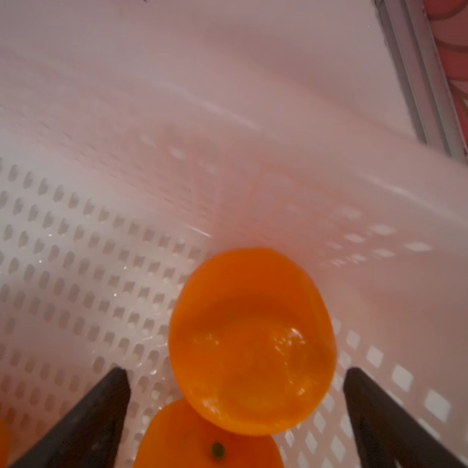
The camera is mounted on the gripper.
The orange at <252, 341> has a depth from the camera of 10 centimetres.
